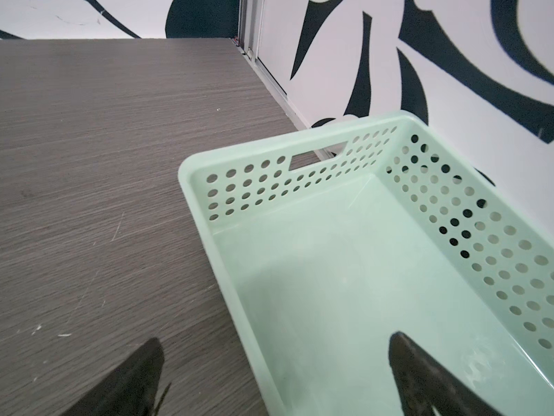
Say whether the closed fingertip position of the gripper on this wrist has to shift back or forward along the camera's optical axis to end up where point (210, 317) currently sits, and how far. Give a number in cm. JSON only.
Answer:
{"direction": "forward", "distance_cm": 8.7}

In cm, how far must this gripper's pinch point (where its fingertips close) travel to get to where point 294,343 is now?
9.8

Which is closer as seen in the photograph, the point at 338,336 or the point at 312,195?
the point at 338,336

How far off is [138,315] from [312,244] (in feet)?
0.507

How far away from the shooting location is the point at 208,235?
0.129 metres

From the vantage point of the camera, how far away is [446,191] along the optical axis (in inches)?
9.68

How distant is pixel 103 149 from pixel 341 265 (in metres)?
0.270

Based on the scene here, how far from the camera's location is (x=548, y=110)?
7.08 inches

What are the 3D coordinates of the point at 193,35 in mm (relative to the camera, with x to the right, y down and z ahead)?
(-156, -303, 440)

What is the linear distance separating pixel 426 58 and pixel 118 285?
346mm

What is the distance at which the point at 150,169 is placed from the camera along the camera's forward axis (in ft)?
0.808

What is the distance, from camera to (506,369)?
198 millimetres

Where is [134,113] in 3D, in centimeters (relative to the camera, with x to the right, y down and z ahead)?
(-17.3, -10.8, 28.6)

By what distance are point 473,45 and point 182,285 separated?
0.318 meters

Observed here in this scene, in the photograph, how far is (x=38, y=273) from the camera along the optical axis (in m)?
0.177

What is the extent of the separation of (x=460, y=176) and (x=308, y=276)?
0.600 feet

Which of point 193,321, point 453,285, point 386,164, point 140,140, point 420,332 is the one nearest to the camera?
point 193,321

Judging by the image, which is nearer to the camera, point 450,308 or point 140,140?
point 450,308

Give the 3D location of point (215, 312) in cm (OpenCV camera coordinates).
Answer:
(-4.9, 7.7, 18.4)

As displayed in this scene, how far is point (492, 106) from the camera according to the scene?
0.675 ft

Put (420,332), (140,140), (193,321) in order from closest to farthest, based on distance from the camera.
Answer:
(193,321), (420,332), (140,140)

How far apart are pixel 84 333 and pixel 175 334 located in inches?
2.36

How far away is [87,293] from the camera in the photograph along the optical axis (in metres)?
0.175

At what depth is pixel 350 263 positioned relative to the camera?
0.226 metres

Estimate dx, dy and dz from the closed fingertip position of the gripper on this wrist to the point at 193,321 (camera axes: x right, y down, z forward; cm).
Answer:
(-6.4, 3.0, 8.3)

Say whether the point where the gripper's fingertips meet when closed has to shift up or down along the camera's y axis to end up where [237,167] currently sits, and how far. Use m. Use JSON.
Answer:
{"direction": "up", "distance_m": 0.080}

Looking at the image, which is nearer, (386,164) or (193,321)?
(193,321)
